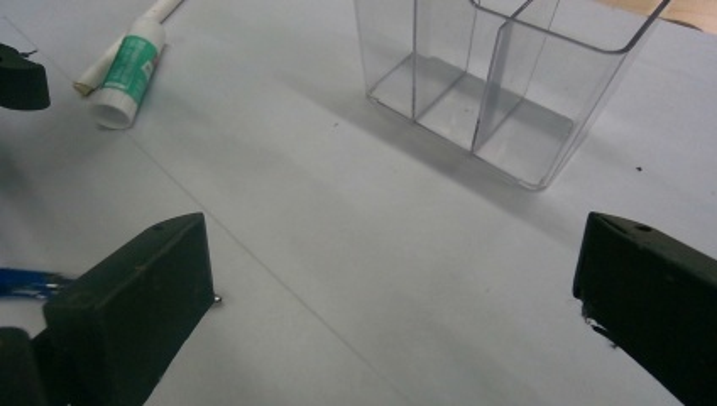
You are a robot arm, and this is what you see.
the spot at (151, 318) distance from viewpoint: 6.5 centimeters
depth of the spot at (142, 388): 6.3 centimeters
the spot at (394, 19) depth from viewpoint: 18.2 centimeters
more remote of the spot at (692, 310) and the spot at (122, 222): the spot at (122, 222)
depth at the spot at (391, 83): 21.8 centimeters
